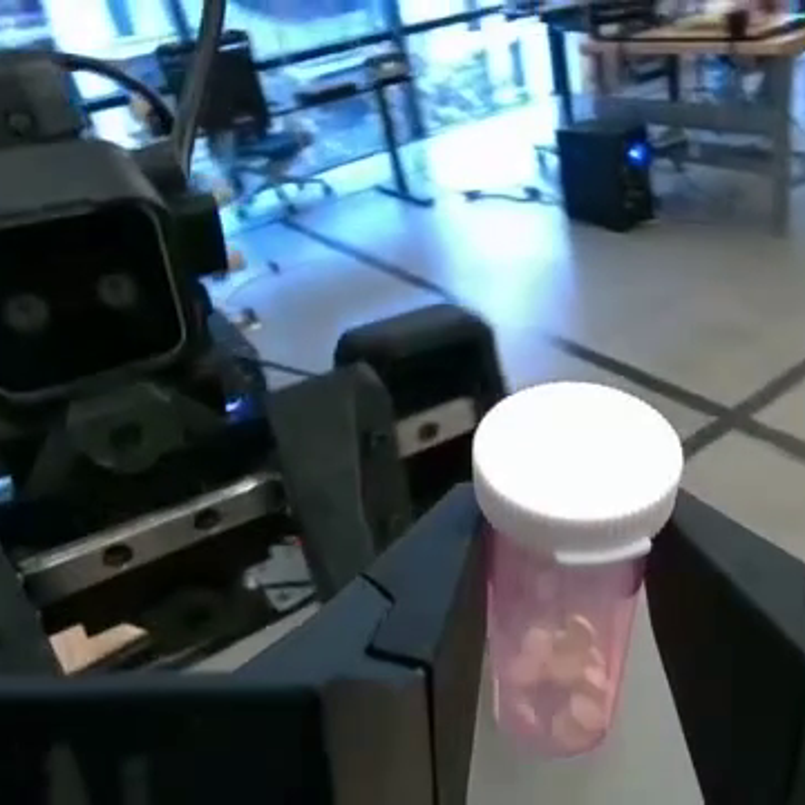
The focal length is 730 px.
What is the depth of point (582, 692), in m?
0.106
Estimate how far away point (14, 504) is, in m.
0.157
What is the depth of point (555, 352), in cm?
271.9
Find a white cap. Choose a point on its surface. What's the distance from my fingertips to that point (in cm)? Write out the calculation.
Where the fingertips would meet: pixel (579, 523), depth ≈ 10.9 cm
White cap: pixel (578, 459), depth ≈ 9.0 cm
Ahead = object depth − fingertip depth = 9.0 − 10.9 = -1.9 cm
Right of the fingertips ≈ -0.2 cm
Down from the fingertips ≈ -1.1 cm
Total distance = √(ahead² + right² + down²) = √((-1.9)² + (-0.2)² + (-1.1)²) = 2.2 cm
